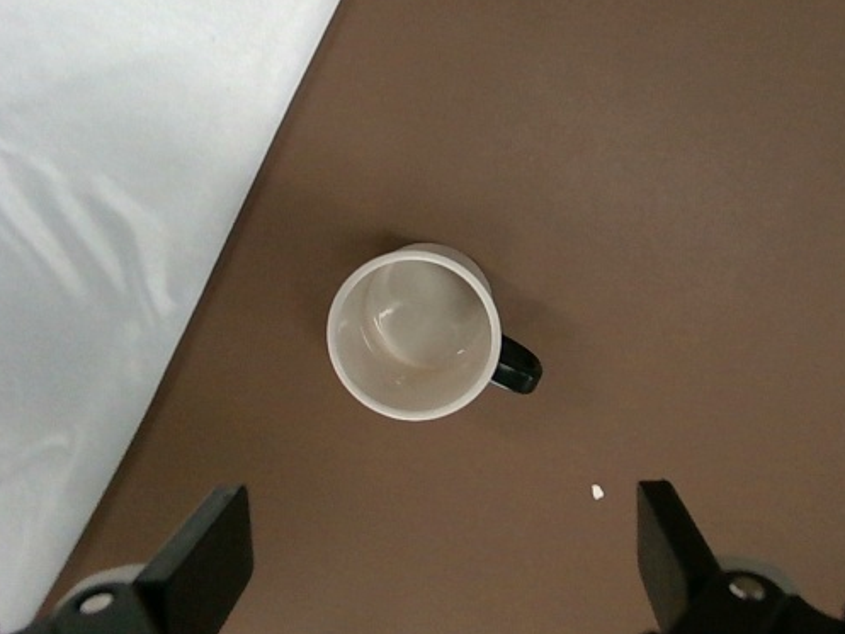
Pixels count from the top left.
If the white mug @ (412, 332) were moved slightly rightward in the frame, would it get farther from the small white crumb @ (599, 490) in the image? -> no
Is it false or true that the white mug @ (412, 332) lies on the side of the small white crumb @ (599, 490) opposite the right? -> true
